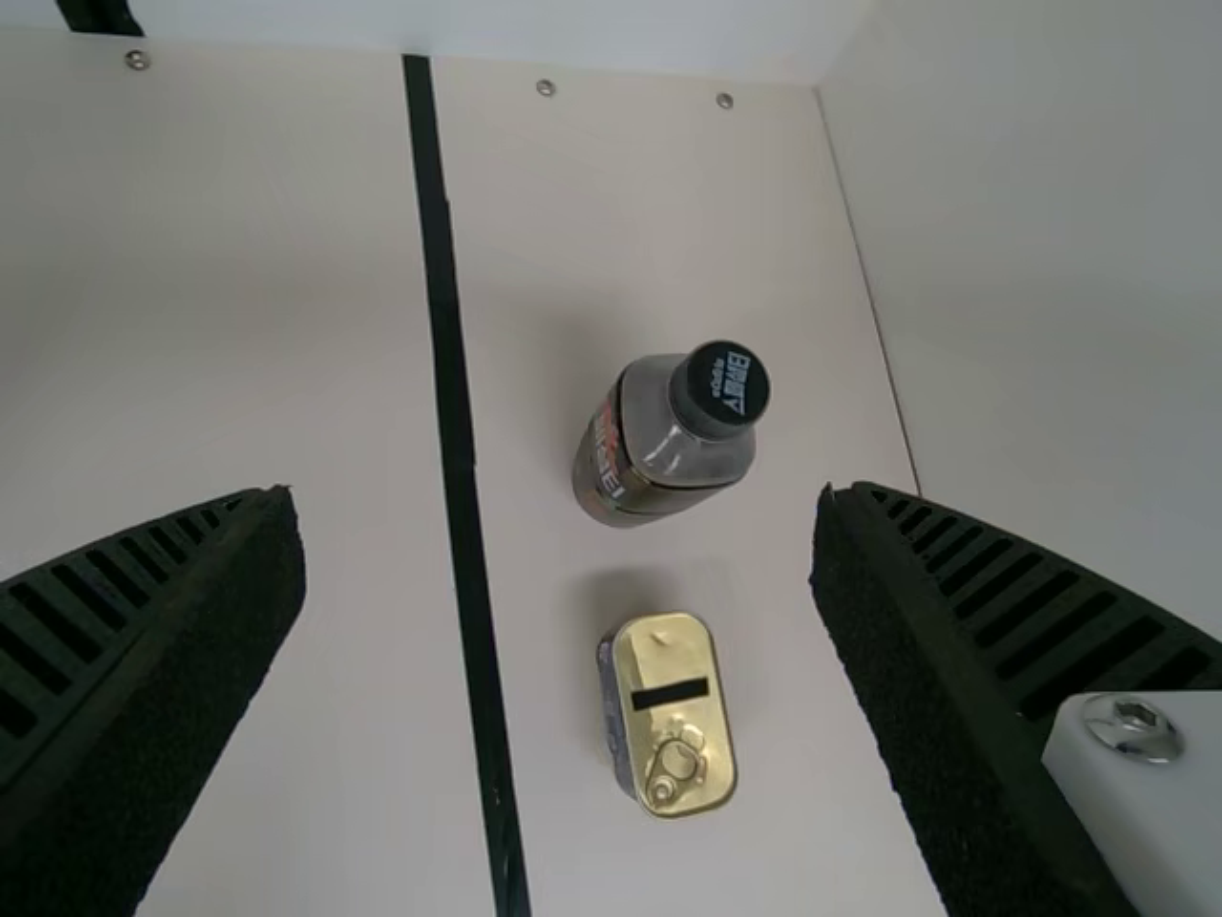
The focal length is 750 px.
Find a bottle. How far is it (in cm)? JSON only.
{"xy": [669, 440], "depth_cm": 33.3}
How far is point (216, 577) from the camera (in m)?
0.090
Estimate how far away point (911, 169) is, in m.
0.511
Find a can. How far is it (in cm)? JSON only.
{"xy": [663, 707], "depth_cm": 38.7}
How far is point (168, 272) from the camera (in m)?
0.426
